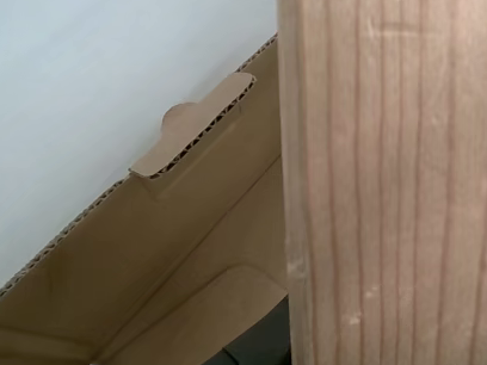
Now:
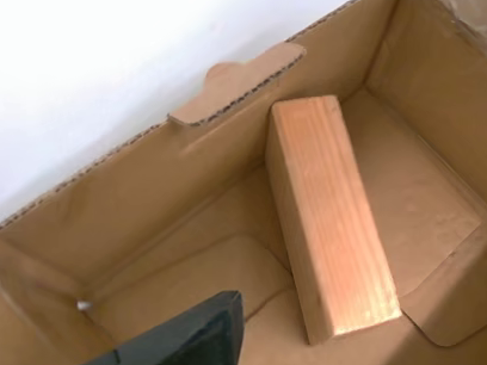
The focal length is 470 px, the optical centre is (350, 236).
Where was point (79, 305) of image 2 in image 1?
out of view
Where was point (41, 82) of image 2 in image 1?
[19, 153]
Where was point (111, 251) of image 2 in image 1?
[109, 308]
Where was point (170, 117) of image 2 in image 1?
[131, 171]
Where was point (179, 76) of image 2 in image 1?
[152, 120]
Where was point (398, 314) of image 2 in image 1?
hidden
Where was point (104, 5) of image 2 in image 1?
[68, 64]
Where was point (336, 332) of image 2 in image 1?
hidden
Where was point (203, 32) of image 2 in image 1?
[168, 71]
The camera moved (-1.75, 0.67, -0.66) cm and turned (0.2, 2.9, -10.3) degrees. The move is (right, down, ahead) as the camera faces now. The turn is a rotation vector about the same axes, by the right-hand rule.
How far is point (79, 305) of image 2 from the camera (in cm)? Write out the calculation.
Match in image 1: out of view, so can't triangulate
Estimated depth ≈ 24.7 cm
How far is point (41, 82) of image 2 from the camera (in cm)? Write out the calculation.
Match in image 1: (19, 153)
Lens distortion: too large to triangulate
Estimated depth ≈ 29.1 cm
